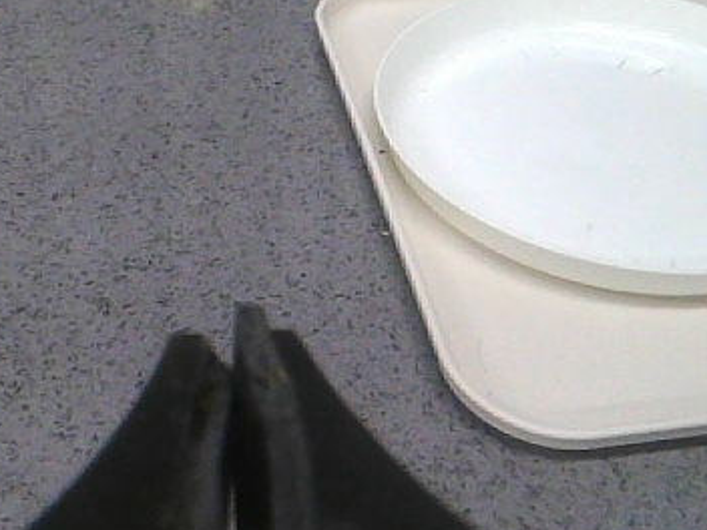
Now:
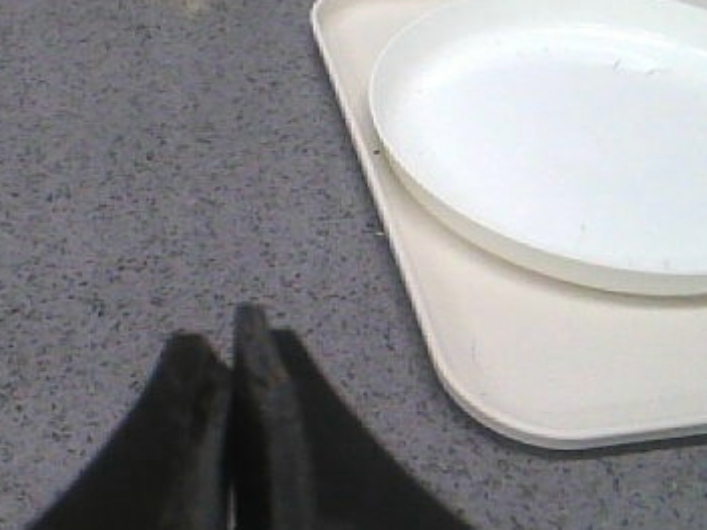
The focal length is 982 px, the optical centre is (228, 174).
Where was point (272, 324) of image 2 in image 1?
[274, 324]
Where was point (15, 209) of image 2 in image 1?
[20, 208]
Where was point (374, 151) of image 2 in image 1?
[380, 150]
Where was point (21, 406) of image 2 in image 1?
[26, 405]
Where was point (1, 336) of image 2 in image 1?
[6, 335]
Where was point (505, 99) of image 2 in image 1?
[510, 98]
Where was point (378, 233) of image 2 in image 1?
[384, 233]
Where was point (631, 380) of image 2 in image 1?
[638, 380]
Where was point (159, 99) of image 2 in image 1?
[164, 98]
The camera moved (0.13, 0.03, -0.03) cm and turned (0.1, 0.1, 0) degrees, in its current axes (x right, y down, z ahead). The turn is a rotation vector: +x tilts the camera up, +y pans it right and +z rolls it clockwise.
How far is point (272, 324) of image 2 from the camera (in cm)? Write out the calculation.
In image 1: (274, 324)
Lens distortion: small
With the camera's turn undone = (274, 324) rotated by (-0.1, -0.1, 0) degrees = (272, 326)
Disparity in y = 326 - 324 = 2 px, too small to triangulate
Depth ≈ 32.3 cm
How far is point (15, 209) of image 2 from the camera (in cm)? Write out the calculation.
In image 1: (20, 208)
Lens distortion: small
With the camera's turn undone = (20, 208) rotated by (-0.1, -0.1, 0) degrees = (18, 210)
Disparity in x = 18 - 15 = 3 px, too small to triangulate
Depth ≈ 37.2 cm
